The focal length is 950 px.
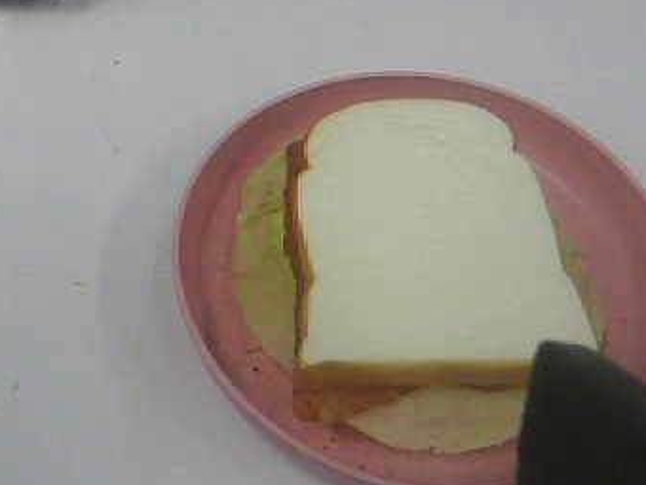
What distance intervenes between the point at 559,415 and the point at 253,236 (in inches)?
12.15

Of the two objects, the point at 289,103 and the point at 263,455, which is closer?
the point at 263,455

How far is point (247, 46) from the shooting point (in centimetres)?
51.5

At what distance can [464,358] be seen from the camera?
1.173 feet

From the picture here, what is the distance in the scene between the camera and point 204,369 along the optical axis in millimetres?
399

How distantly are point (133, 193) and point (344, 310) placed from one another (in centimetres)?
14.1

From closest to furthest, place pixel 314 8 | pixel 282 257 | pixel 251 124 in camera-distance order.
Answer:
1. pixel 282 257
2. pixel 251 124
3. pixel 314 8

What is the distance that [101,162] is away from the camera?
0.460 metres

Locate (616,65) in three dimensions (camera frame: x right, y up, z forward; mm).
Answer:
(157, 96, 525)

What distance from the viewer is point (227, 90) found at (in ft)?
1.620

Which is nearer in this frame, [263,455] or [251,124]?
[263,455]

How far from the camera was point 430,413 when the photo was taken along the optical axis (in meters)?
0.376

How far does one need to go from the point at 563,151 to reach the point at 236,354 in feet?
0.601

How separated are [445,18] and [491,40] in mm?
30

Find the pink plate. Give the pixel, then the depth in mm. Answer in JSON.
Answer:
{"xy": [223, 299], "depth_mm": 411}

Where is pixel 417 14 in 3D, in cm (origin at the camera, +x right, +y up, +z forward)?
(5.4, 13.0, 54.0)

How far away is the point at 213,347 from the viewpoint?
1.303ft

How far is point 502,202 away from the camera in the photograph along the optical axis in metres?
0.396
